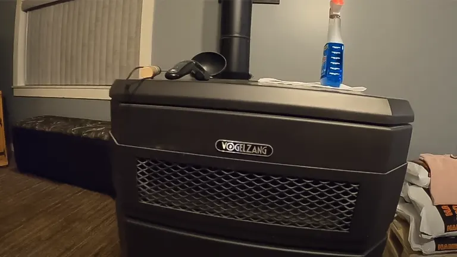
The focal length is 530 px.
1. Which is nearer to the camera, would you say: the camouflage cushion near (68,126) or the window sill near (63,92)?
camouflage cushion
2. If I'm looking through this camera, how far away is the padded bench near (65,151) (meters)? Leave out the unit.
3.938
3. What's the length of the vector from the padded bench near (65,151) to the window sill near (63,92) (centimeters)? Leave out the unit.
83.8
